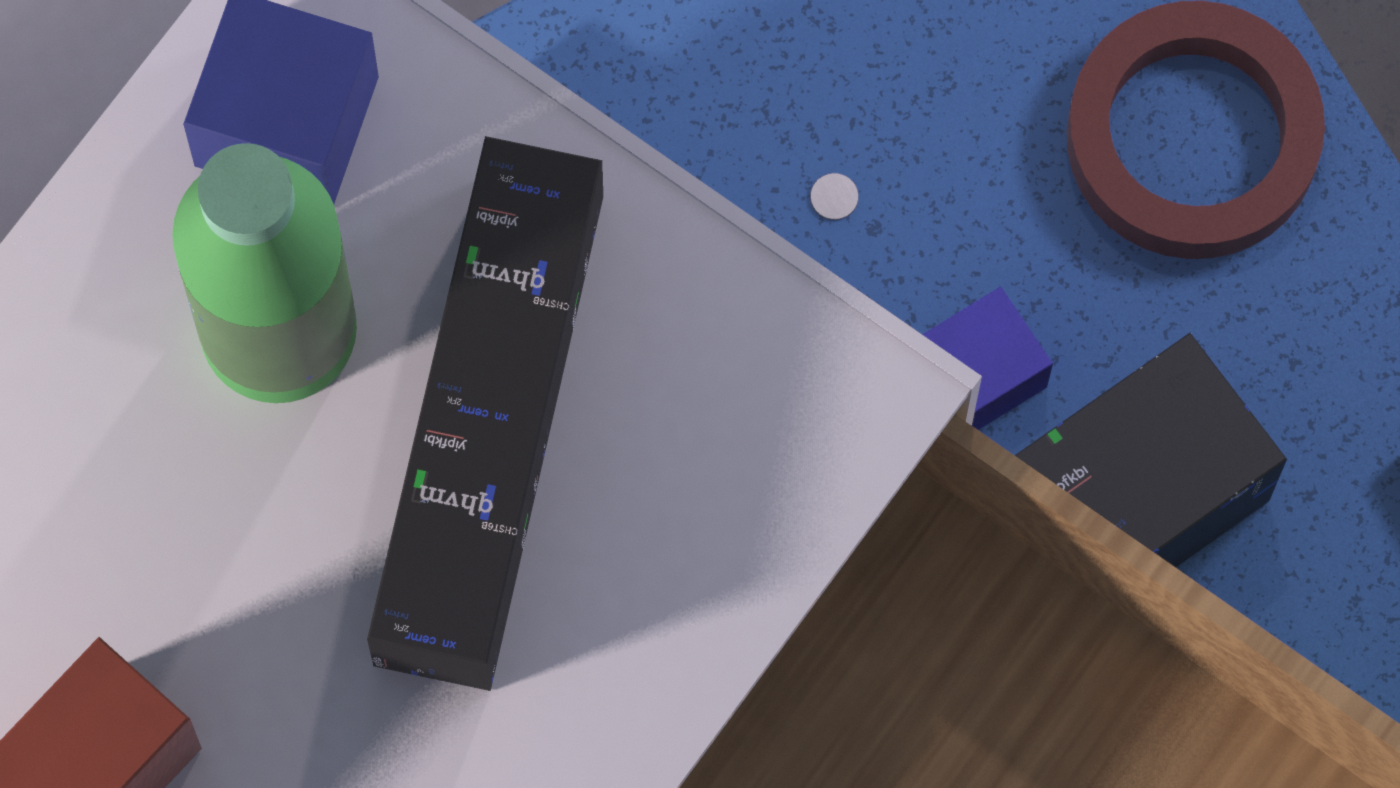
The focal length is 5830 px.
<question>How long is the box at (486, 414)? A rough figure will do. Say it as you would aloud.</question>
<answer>Eighteen centimetres</answer>
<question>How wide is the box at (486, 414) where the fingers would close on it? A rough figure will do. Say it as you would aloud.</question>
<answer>Four centimetres</answer>
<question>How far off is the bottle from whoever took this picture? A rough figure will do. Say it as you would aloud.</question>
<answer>One hundred eighty-eight centimetres</answer>
